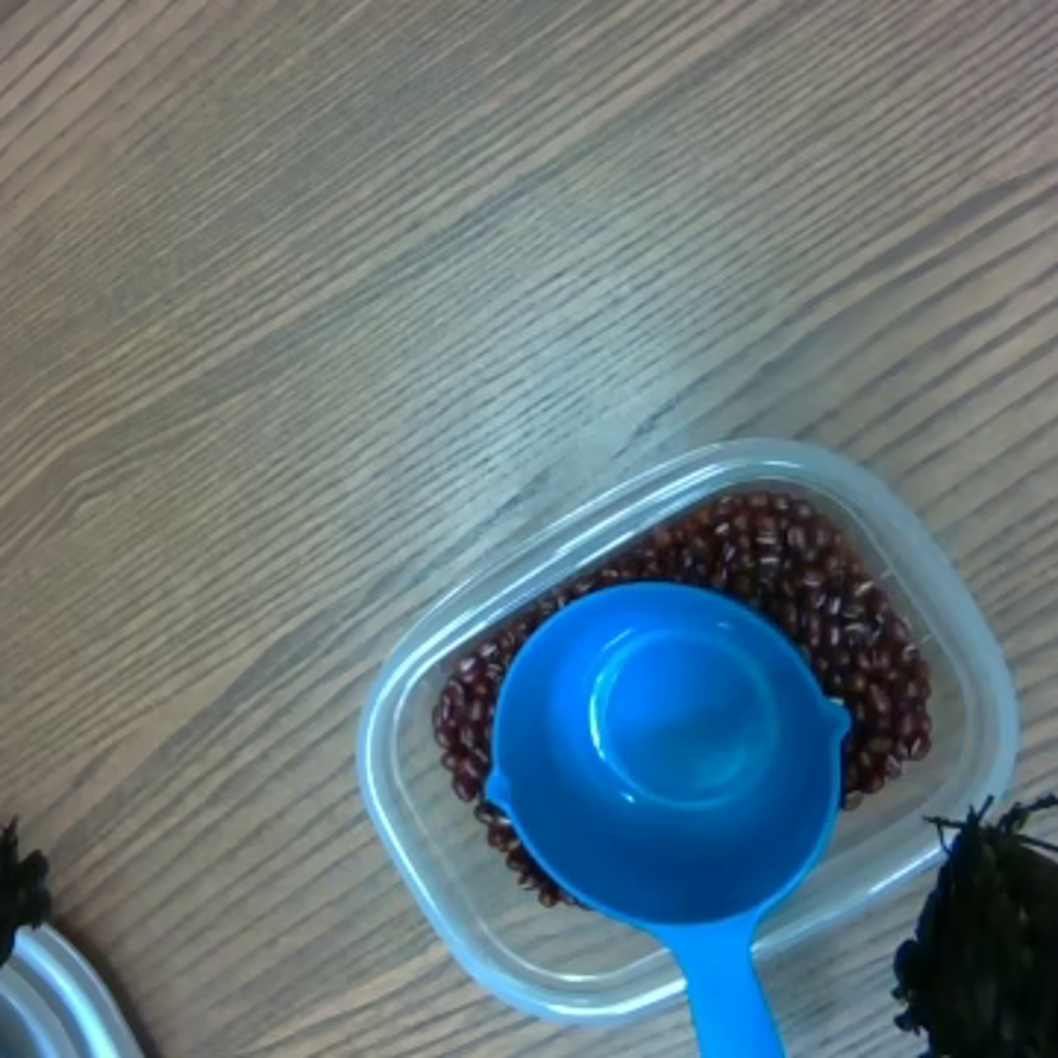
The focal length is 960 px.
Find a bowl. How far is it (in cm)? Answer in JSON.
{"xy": [568, 965], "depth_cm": 25.9}
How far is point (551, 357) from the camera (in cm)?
31.8
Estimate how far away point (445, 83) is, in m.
0.323
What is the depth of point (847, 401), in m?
0.300
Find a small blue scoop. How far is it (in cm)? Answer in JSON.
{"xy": [668, 718], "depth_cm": 27.2}
